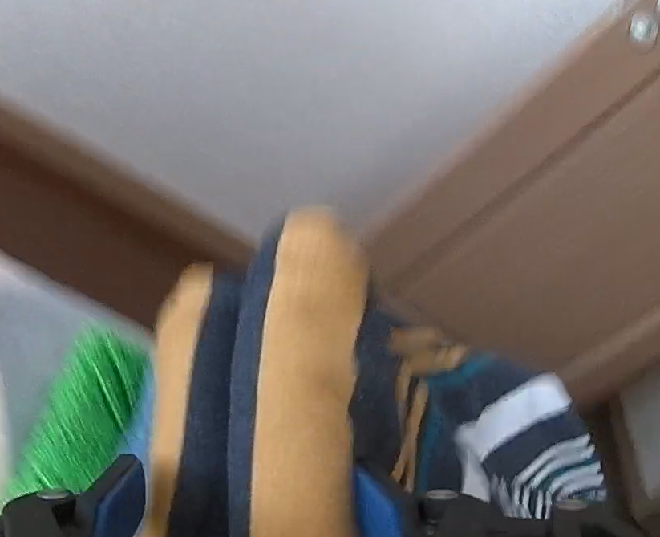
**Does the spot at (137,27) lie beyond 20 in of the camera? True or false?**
true

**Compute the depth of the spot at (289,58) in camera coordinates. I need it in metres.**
1.024 m

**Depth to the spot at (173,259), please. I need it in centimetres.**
122.1 cm

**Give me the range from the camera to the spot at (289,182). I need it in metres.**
1.214 m

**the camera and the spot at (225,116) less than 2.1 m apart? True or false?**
true

